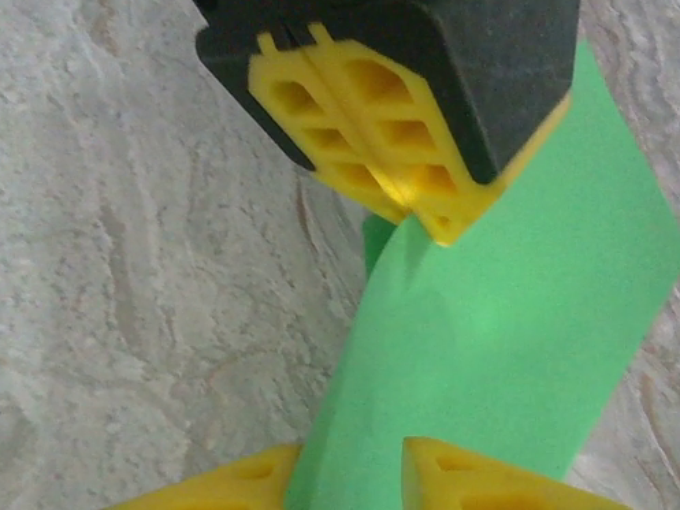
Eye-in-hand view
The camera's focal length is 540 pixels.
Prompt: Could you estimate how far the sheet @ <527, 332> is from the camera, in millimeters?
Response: 154 mm.

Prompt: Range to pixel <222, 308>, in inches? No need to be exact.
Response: 6 in.

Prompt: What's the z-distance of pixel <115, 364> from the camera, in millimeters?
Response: 138 mm.

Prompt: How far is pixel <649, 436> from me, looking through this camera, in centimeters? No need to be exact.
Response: 17 cm.

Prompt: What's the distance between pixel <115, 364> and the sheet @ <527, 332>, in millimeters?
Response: 114 mm.

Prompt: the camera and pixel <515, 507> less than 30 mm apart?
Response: No.

